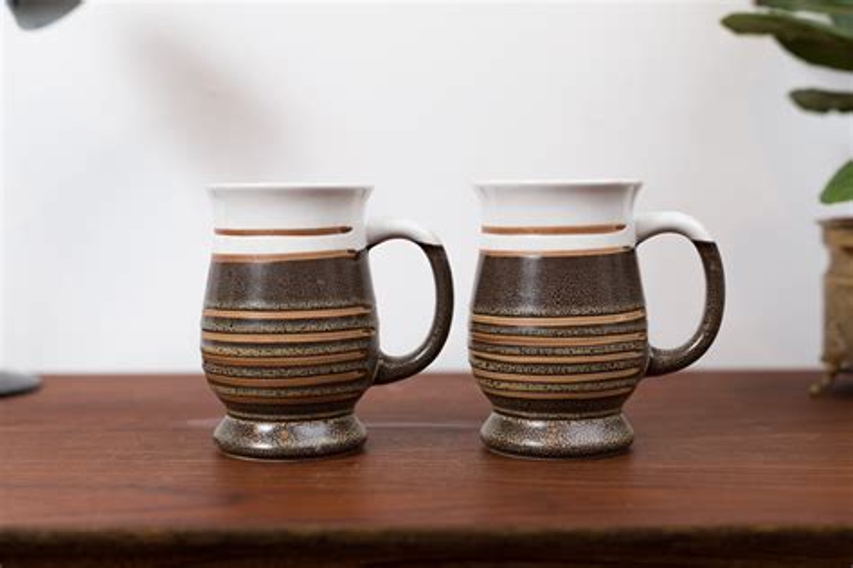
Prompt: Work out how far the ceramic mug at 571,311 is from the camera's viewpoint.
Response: 83.3 centimeters or so.

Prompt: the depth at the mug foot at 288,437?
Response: Looks like 84.2 centimeters.

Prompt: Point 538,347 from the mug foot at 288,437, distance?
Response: That's roughly 13.1 centimeters.

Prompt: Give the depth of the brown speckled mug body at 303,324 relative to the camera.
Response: The brown speckled mug body at 303,324 sits about 83.3 centimeters away.

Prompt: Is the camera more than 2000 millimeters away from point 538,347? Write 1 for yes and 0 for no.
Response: 0

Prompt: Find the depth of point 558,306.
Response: 83.3 centimeters or so.

